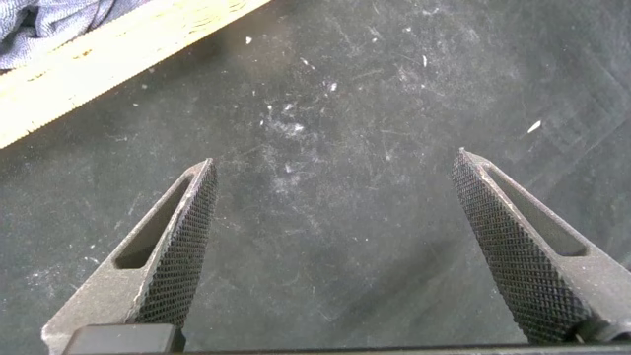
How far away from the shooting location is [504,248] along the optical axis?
0.298 feet

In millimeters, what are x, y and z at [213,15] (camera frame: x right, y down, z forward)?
(-81, -136, 267)

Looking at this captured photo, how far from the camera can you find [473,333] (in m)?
0.307

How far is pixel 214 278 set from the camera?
0.862ft

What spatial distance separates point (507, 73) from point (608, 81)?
13.9 cm

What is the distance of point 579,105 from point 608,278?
1.295ft

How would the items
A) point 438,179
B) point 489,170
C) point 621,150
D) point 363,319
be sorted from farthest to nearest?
point 621,150, point 438,179, point 363,319, point 489,170

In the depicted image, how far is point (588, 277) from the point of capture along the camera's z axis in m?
0.069

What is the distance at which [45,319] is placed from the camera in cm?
23.8

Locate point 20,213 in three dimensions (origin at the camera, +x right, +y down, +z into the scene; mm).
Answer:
(-223, 29, 244)

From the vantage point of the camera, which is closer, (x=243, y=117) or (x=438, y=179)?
(x=243, y=117)

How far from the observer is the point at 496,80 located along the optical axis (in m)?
0.342

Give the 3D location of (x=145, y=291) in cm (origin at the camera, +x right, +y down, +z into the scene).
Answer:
(-3.6, 2.5, 6.9)

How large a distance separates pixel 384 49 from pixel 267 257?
0.754 ft

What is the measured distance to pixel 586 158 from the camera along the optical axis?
35.5 centimetres

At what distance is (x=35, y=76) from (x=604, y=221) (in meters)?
0.540

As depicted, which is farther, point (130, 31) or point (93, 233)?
point (93, 233)

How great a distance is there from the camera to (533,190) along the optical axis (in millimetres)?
336

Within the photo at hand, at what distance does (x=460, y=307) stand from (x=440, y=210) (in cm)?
9.5

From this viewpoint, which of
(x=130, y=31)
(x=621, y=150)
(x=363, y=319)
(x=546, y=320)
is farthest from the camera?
(x=621, y=150)

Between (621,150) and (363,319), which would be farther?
(621,150)

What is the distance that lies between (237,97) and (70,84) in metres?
0.123

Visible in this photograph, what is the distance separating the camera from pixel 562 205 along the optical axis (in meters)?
0.342
